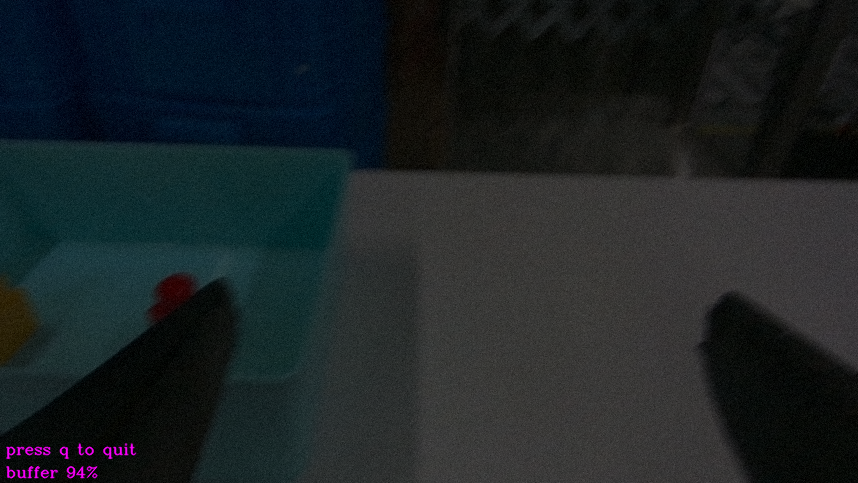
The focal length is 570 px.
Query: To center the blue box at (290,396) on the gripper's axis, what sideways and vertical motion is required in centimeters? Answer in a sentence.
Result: To face the blue box at (290,396) head-on, the hand should translate 7.2 centimetres to the left and 16.9 centimetres down.
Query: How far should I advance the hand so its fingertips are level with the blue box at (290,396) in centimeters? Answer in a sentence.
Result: The remaining forward travel before the fingers are even with the blue box at (290,396) is 12.0 centimetres.
